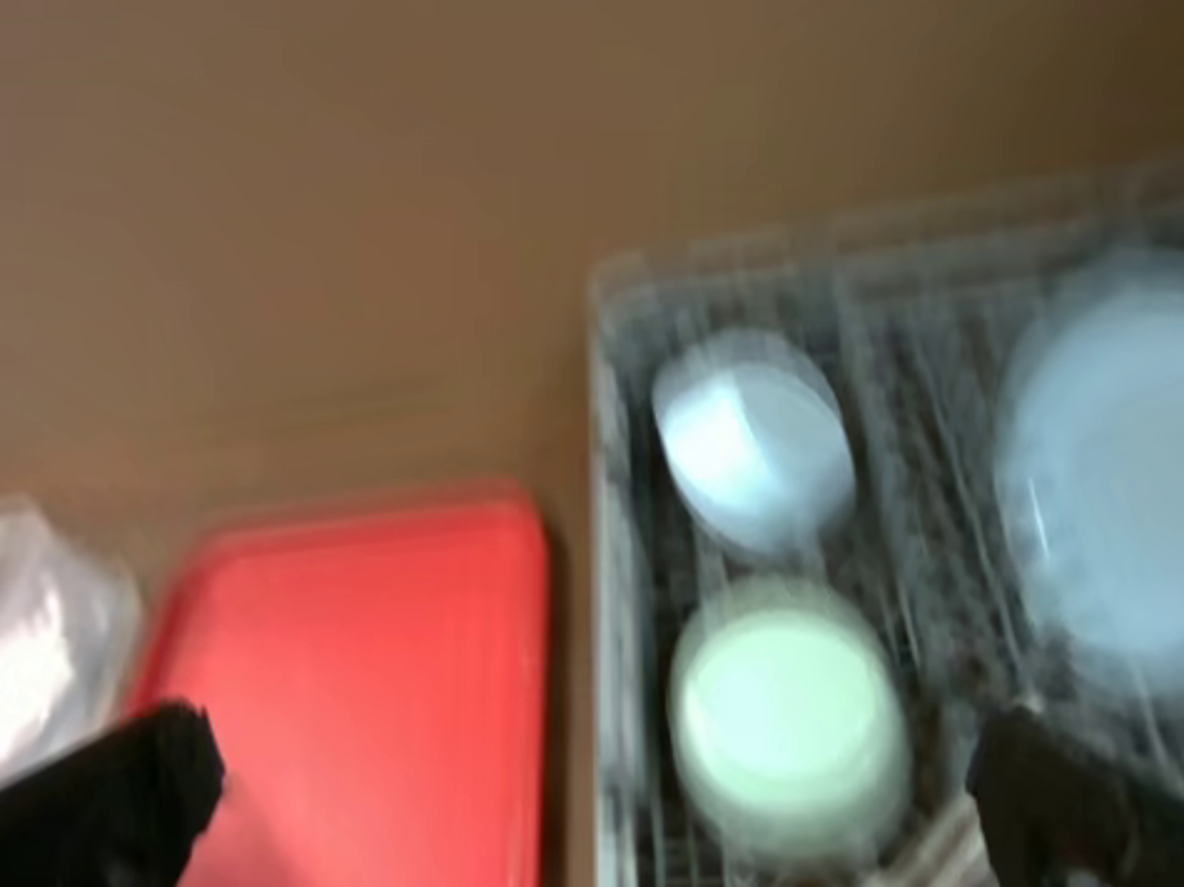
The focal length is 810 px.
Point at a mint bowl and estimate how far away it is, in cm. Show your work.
Location: (791, 711)
Edges: (669, 723), (906, 723)
Span in the image = 906 - 669 = 237 px
Real span ≈ 10.9 cm
Distance = focal length · real span / span in the image = 810 · 10.9 / 237 = 37.3 cm
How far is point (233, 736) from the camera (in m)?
0.53
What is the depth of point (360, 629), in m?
0.56
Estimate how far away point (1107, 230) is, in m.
0.51
